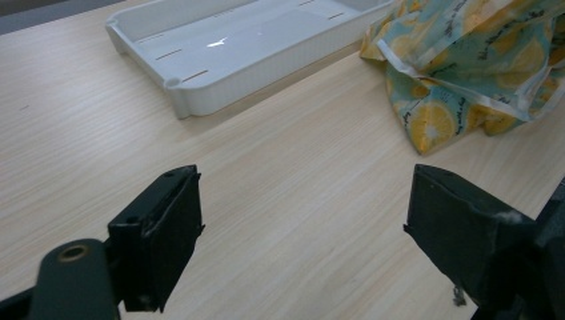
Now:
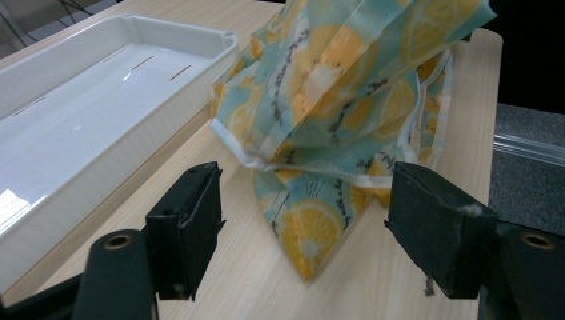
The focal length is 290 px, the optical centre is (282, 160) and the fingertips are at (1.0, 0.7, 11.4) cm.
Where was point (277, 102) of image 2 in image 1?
[452, 21]
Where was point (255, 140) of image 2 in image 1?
[417, 52]
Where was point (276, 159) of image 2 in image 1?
[426, 69]
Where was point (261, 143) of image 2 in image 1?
[422, 53]
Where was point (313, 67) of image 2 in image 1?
out of view
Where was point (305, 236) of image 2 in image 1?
[431, 124]
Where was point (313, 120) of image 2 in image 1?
[477, 33]
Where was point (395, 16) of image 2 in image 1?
out of view
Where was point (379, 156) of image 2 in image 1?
[497, 96]
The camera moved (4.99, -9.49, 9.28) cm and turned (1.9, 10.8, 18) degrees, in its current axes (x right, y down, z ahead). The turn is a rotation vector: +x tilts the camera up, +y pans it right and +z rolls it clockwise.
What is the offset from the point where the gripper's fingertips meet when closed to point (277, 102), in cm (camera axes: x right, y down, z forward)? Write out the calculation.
Match in image 1: (452, 21)
Lens distortion: small
With the camera's turn undone = (452, 21) rotated by (-1.9, -10.8, -18) degrees = (340, 8)
Shift in y = 8 - 102 = -94 px
Pixels from centre = 8 - 160 = -152 px
Depth = (focal length × move down - pixels from centre × move ahead) / shift = (290 × (-9.49) - (-152) × 9.28) / (-94) = (-2752.1 - (-1410.56)) / (-94) = -1341.54 / (-94) = 14.3 cm
Right of the camera = (x - centre x) × depth / focal length = (277 - 282) × 14.3 / 290 = -0.2 cm
Down from the camera = (y - centre y) × depth / focal length = (102 - 160) × 14.3 / 290 = -2.9 cm
Offset = (right, down, depth) - fingertips = (-0.2, -2.9, 14.3) - (1.0, 0.7, 11.4) = (-1.2, -3.6, 2.9) cm
Would closing now pinch that exact spot? no
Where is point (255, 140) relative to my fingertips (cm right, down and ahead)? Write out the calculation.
Match in image 1: (417, 52)
Lens distortion: small
With the camera's turn undone = (417, 52) rotated by (-1.9, -10.8, -18) degrees = (320, 43)
Shift in y = 43 - 140 = -97 px
Pixels from centre = 43 - 160 = -117 px
Depth = (focal length × move down - pixels from centre × move ahead) / shift = (290 × (-9.49) - (-117) × 9.28) / (-97) = (-2752.1 - (-1085.76)) / (-97) = -1666.34 / (-97) = 17.2 cm
Right of the camera = (x - centre x) × depth / focal length = (255 - 282) × 17.2 / 290 = -1.6 cm
Down from the camera = (y - centre y) × depth / focal length = (140 - 160) × 17.2 / 290 = -1.2 cm
Offset = (right, down, depth) - fingertips = (-1.6, -1.2, 17.2) - (1.0, 0.7, 11.4) = (-2.6, -1.9, 5.8) cm
Would closing now pinch that exact spot? no
